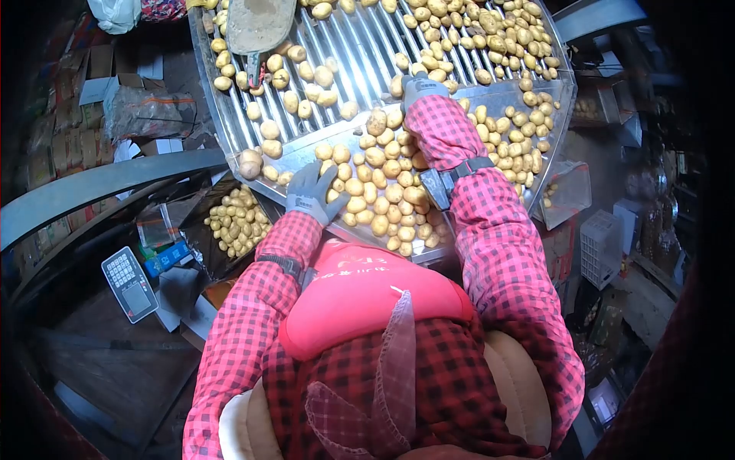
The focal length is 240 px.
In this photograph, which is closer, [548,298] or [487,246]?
[548,298]

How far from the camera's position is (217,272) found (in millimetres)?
813

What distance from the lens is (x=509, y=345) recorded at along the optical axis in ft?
0.575

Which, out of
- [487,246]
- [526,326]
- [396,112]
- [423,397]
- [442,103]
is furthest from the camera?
[396,112]

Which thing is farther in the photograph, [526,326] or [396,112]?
[396,112]

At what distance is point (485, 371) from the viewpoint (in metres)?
0.125

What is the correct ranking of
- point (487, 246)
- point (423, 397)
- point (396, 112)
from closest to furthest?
point (423, 397)
point (487, 246)
point (396, 112)

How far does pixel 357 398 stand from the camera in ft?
0.387

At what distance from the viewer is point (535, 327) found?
16.3 centimetres

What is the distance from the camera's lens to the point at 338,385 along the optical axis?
0.131 metres

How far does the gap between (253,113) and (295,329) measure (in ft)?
1.600

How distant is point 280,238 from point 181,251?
0.682m

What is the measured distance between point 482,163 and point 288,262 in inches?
14.70

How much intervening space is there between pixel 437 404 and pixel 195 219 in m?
0.984

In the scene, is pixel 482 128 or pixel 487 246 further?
pixel 482 128

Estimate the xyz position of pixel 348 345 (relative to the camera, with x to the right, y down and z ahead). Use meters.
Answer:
(-0.004, 0.093, 0.172)

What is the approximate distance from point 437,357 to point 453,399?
0.116 ft

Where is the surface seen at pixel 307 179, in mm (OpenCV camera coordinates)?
(-102, -106, 503)

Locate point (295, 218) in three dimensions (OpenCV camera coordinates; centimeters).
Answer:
(-12.1, -1.9, 47.3)

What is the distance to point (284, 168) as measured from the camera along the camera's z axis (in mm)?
548

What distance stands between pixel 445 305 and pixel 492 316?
68mm

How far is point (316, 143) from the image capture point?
52.9 centimetres

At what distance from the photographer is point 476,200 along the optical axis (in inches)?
11.94
